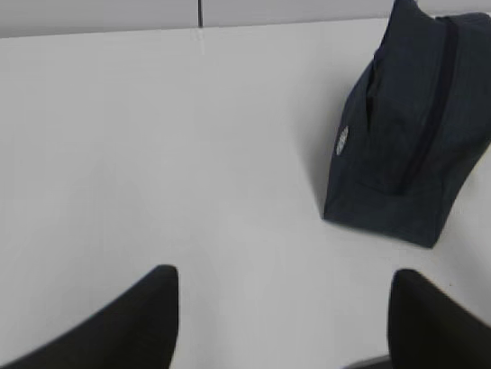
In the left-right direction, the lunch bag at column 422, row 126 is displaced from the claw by 109 millimetres right.
